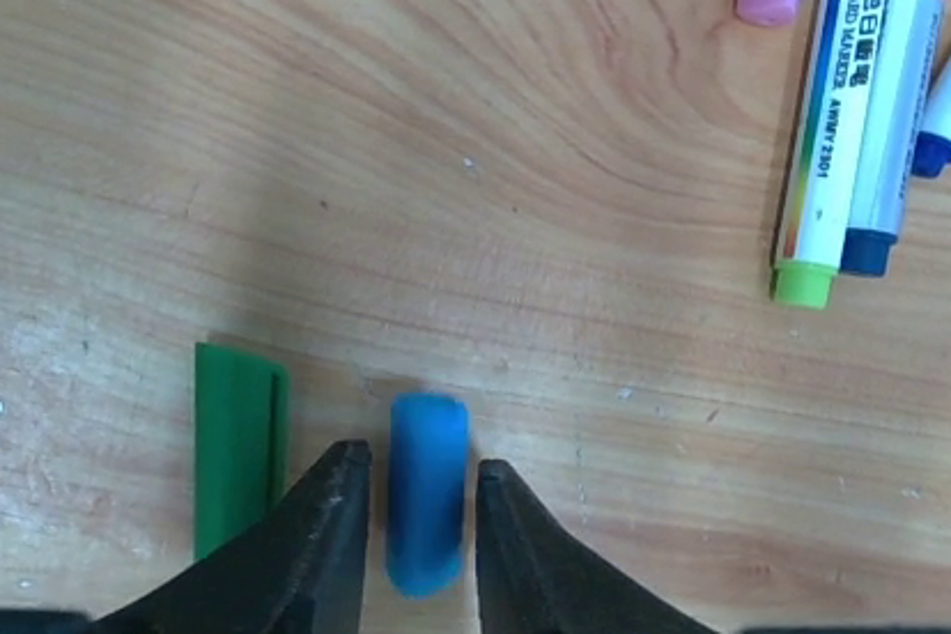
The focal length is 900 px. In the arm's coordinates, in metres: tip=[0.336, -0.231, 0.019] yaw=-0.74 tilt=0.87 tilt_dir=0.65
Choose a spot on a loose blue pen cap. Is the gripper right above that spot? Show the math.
Loose blue pen cap: pixel (426, 490)
Where the gripper would land: (418, 475)
Error right in the picture ≈ 0.000 m
Error up in the picture ≈ -0.001 m
Picture right, in the arm's axes = (cos(yaw), sin(yaw)) = (cos(-0.74), sin(-0.74)) = (0.738, -0.674)
Picture up, in the arm's axes = (-sin(yaw), cos(yaw)) = (0.674, 0.738)
Move = error right · picture right + error up · picture up = 0.000 · (0.738, -0.674) + (-0.001) · (0.674, 0.738) = (-0.001, -0.001) m
New position = tip + move = (0.336, -0.231) + (-0.001, -0.001) = (0.335, -0.232) m
Length of the move = √((-0.001)² + (-0.001)²) = 0.001 m
Lined up (within 0.02 m)? 0.001 < 0.02, so yes
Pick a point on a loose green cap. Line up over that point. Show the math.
Loose green cap: pixel (235, 446)
Where the gripper would land: (418, 475)
Error right in the picture ≈ -0.030 m
Error up in the picture ≈ 0.005 m
Picture right, in the arm's axes = (cos(yaw), sin(yaw)) = (cos(-0.74), sin(-0.74)) = (0.738, -0.674)
Picture up, in the arm's axes = (-sin(yaw), cos(yaw)) = (0.674, 0.738)
Move = error right · picture right + error up · picture up = -0.030 · (0.738, -0.674) + 0.005 · (0.674, 0.738) = (-0.019, 0.024) m
New position = tip + move = (0.336, -0.231) + (-0.019, 0.024) = (0.317, -0.207) m
Length of the move = √((-0.019)² + 0.024²) = 0.031 m
Lined up to begin with (within 0.02 m)? 0.031 ≥ 0.02, so no
